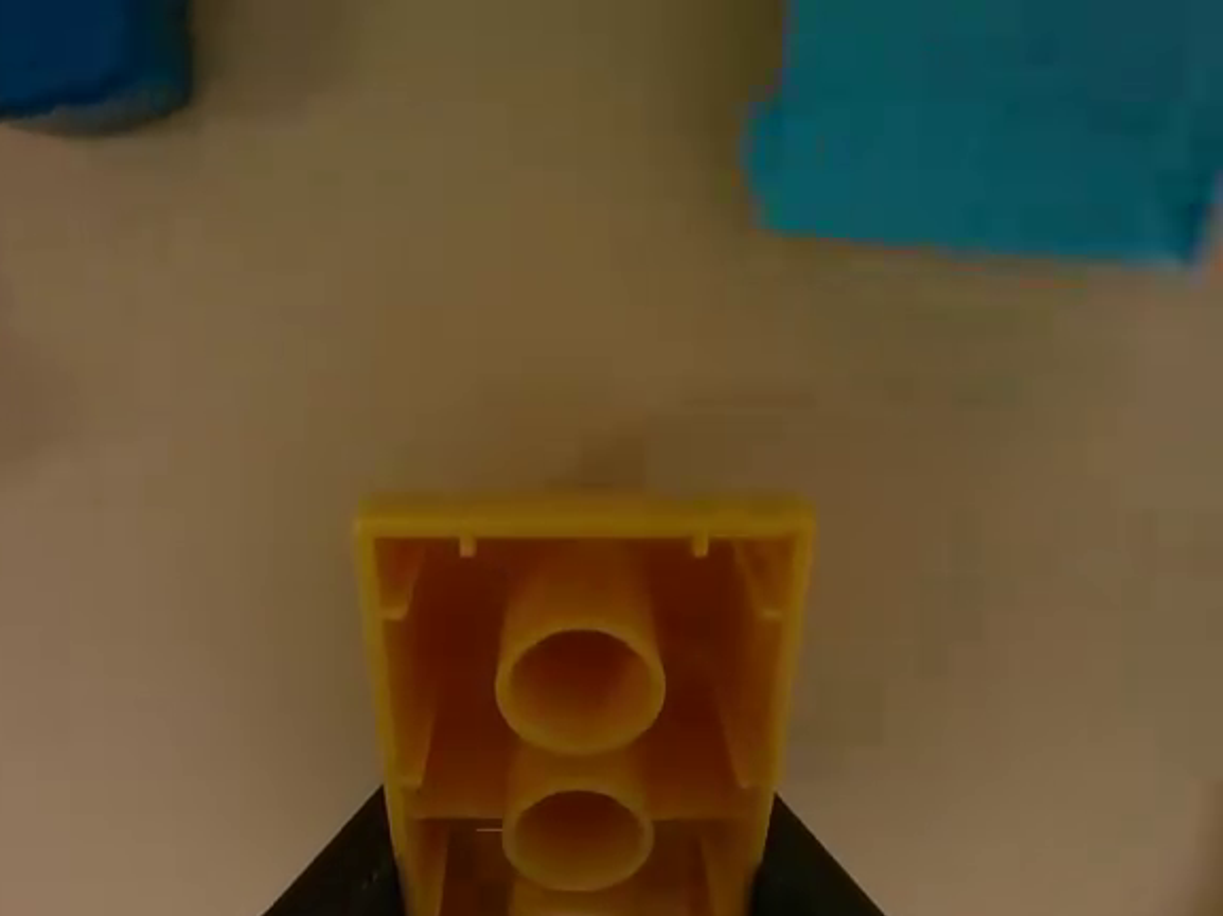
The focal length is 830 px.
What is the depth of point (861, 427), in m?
0.089
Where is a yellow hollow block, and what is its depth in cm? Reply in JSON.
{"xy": [588, 520], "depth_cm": 6.5}
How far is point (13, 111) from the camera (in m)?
0.064
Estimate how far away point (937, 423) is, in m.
0.090
